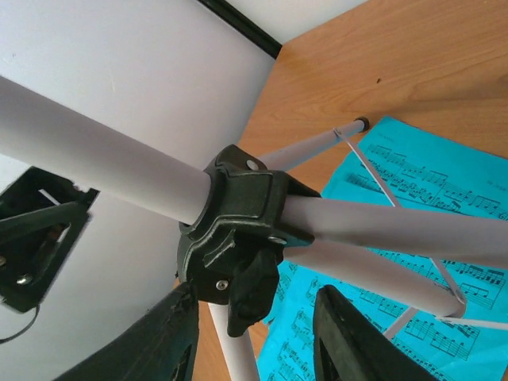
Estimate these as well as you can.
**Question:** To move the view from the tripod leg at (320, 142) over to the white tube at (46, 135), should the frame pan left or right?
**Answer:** left

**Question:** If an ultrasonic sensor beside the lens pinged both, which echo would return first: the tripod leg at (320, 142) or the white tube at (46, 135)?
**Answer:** the white tube

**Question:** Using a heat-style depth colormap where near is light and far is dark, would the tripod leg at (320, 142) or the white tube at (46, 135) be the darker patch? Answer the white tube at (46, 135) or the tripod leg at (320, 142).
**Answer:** the tripod leg

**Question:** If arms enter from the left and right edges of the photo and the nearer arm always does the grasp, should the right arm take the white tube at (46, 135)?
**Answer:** no

